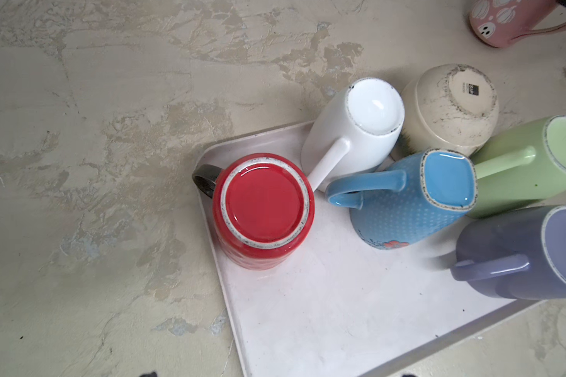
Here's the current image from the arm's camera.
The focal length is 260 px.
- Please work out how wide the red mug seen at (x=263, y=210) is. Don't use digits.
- three inches
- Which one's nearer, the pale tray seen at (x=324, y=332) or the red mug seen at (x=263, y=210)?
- the red mug
